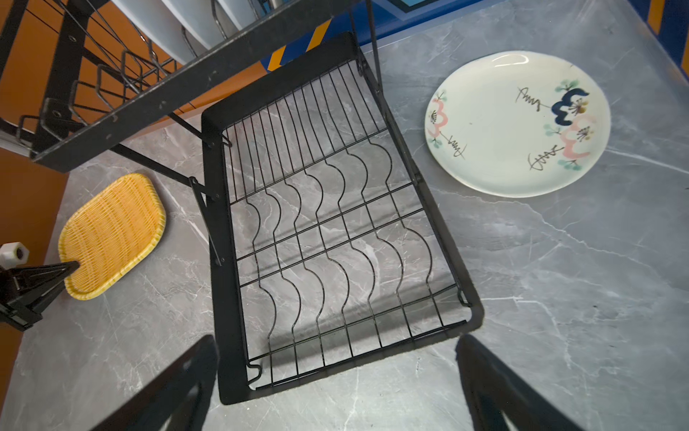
greater camera distance (the surface at (x=52, y=236), the surface at (x=256, y=276)) - the surface at (x=52, y=236)
farther target (the surface at (x=290, y=414), the surface at (x=81, y=236)) - the surface at (x=81, y=236)
the surface at (x=294, y=258) camera distance - 35.9 centimetres
more distant of the surface at (x=388, y=85) / the surface at (x=66, y=24) - the surface at (x=388, y=85)
the surface at (x=388, y=85) to the surface at (x=81, y=236) straight line - 65.8 centimetres
d(the surface at (x=290, y=414), the surface at (x=294, y=258)) - 18.2 centimetres
